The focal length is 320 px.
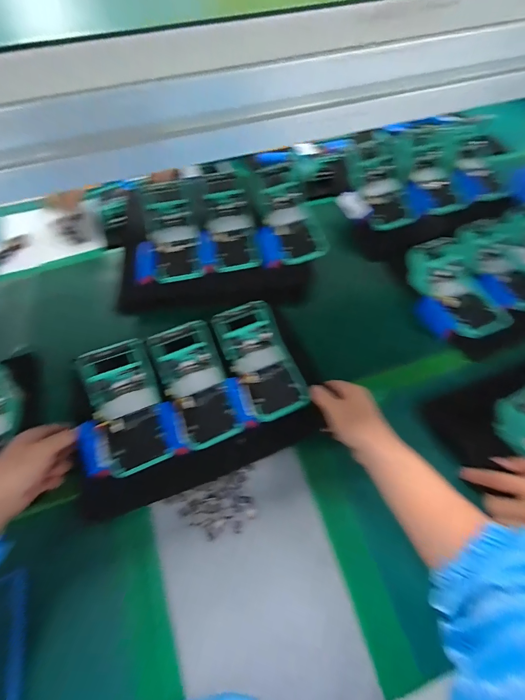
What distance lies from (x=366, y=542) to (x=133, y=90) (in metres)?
0.436

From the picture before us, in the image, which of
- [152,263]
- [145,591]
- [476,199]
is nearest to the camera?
[145,591]

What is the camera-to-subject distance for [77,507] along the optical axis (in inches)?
15.79

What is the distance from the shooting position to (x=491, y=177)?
64.7 cm

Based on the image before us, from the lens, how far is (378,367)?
50.2cm

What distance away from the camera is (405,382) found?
1.586 ft

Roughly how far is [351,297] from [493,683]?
0.482m

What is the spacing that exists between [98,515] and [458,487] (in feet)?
1.472

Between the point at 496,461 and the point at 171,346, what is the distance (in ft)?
1.465

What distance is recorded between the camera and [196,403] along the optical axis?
1.450 feet

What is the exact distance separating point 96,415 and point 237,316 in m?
0.232

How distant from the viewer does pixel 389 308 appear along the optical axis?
554 mm

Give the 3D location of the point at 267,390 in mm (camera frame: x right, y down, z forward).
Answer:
(7, 56, 439)

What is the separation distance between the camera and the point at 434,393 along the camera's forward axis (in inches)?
18.50

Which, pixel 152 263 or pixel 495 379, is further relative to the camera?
pixel 152 263

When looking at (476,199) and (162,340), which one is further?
(476,199)

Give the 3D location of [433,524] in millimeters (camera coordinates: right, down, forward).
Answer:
(155, 158, 291)

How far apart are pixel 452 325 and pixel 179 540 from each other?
0.495 metres

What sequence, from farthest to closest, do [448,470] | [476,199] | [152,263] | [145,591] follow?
1. [476,199]
2. [152,263]
3. [448,470]
4. [145,591]

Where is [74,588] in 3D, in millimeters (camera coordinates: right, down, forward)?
(-211, 268, 361)

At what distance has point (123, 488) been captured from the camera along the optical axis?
0.409 m

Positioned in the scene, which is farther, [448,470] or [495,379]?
[495,379]

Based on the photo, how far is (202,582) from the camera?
1.176 ft
